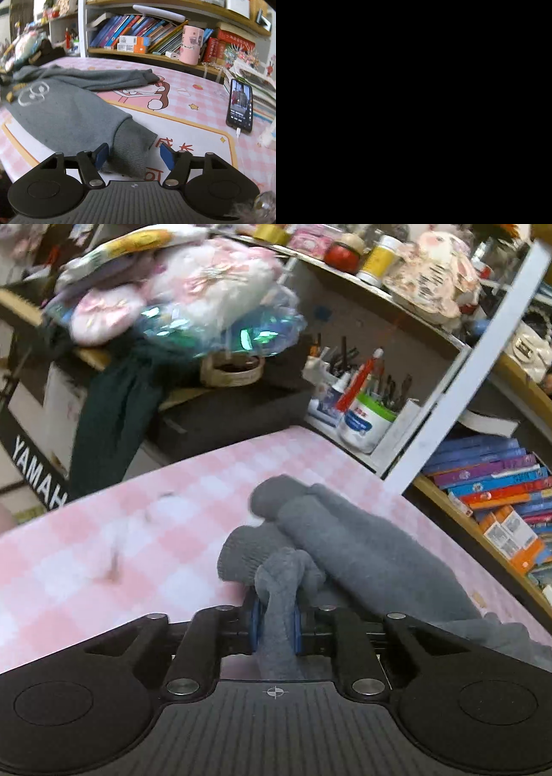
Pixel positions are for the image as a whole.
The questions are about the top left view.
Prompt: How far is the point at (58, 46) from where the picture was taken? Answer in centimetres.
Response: 68.0 centimetres

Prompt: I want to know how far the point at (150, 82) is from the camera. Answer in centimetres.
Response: 37.9 centimetres

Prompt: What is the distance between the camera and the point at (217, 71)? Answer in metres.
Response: 0.441 metres

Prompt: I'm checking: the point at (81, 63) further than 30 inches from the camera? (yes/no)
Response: no

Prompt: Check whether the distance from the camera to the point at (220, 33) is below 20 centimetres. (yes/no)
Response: no

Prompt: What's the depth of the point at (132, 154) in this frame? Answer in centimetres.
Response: 12.8 centimetres

